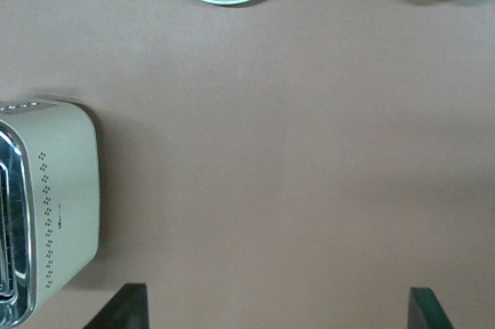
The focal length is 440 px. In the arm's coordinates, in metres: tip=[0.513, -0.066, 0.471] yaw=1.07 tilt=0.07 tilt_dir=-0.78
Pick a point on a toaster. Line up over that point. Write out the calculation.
Toaster: pixel (17, 161)
Spot straight below the gripper: (305, 137)
Error right in the image: about -0.305 m
Error up in the image: about 0.003 m
Image right, in the arm's axes = (cos(yaw), sin(yaw)) = (cos(1.07), sin(1.07)) = (0.480, 0.877)
Image up, in the arm's axes = (-sin(yaw), cos(yaw)) = (-0.877, 0.480)
Move = error right * image right + error up * image up = -0.305 * (0.480, 0.877) + 0.003 * (-0.877, 0.480) = (-0.149, -0.266) m
New position = tip + move = (0.513, -0.066) + (-0.149, -0.266) = (0.364, -0.332) m
Length of the move = sqrt((-0.149)^2 + (-0.266)^2) = 0.305 m
Lined up to begin with (within 0.02 m)? 0.305 >= 0.02, so no
